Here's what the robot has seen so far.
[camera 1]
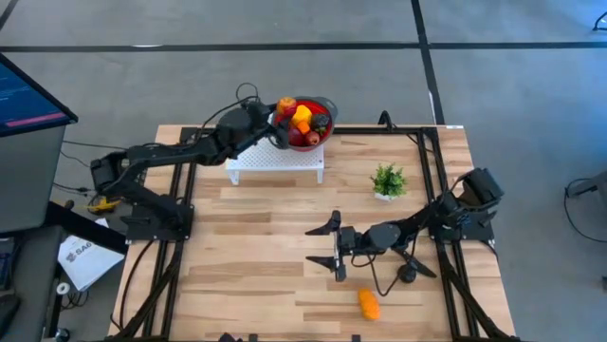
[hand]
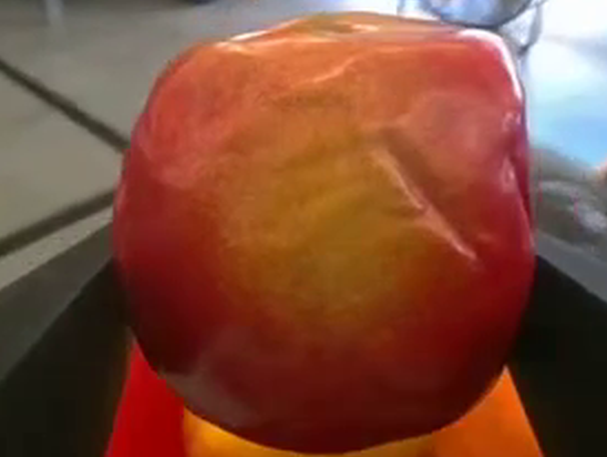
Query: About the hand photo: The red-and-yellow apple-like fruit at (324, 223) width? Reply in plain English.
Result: 5.1 cm, roughly.
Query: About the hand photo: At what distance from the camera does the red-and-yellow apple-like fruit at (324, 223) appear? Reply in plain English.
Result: 8.2 cm or so.
